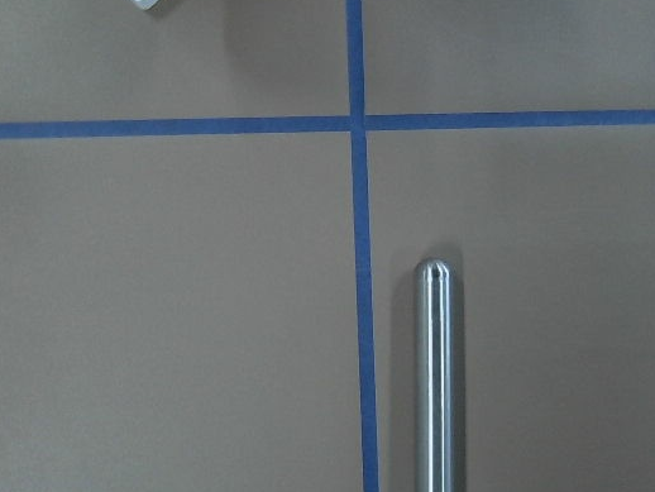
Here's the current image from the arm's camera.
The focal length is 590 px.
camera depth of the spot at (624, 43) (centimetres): 38
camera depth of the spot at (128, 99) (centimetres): 36
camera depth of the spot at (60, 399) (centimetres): 36
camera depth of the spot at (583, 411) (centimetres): 38
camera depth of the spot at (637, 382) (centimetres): 38
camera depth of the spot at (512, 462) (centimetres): 38
